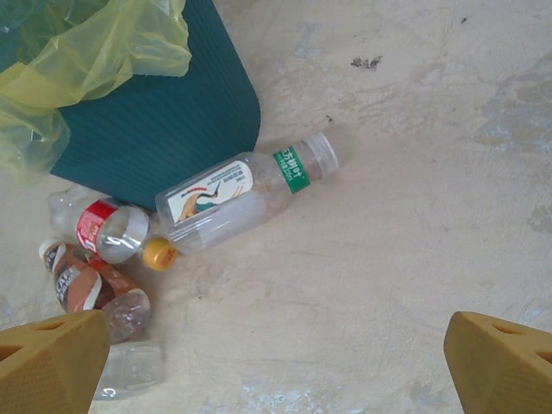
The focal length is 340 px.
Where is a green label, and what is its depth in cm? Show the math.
Pixel: (288, 159)
Edges: (283, 150), (302, 188)
Size in the image = √((302 - 283)² + (188 - 150)²) = 42 px
True size ≈ 3.8 cm
Depth = focal length · true size / size in the image = 340 · 3.8 / 42 = 30.8 cm
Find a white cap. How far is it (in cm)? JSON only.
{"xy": [54, 241], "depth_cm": 38.1}
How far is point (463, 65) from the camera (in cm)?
32.0
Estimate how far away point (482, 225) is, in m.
0.269
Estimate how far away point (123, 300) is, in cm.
30.1
